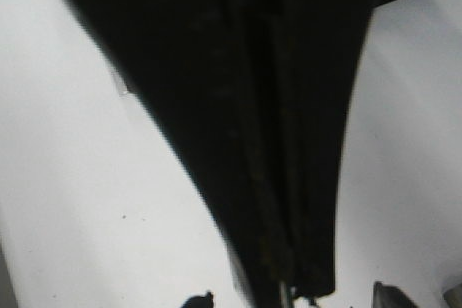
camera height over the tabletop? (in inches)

11.1

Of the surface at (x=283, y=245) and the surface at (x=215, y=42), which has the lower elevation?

surface at (x=283, y=245)

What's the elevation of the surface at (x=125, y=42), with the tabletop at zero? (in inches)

9.1

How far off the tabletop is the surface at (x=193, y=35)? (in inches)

9.1

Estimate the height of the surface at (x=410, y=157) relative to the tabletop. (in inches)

0.0

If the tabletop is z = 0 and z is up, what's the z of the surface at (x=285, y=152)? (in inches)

8.2

